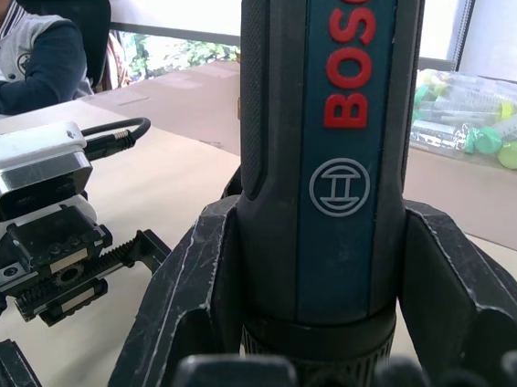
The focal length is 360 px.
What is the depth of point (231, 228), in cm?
7.7
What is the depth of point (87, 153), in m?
0.193
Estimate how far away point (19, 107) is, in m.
0.943
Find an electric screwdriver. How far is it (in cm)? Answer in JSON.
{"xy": [331, 22], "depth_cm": 5.8}
